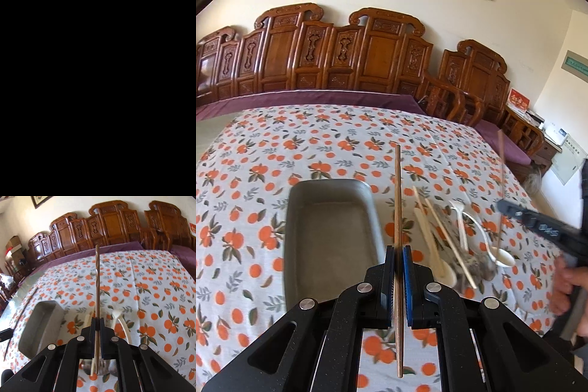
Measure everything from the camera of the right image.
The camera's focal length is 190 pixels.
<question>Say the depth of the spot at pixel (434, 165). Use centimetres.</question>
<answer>About 46 centimetres</answer>
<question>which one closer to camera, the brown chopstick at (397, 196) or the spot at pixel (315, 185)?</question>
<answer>The brown chopstick at (397, 196)</answer>
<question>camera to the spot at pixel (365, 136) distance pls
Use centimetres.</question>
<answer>About 48 centimetres</answer>
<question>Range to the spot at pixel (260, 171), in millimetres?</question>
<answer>About 316 millimetres</answer>
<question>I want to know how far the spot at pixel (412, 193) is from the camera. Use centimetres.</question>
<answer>About 37 centimetres</answer>
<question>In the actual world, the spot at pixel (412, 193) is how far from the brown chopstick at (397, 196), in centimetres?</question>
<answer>About 20 centimetres</answer>
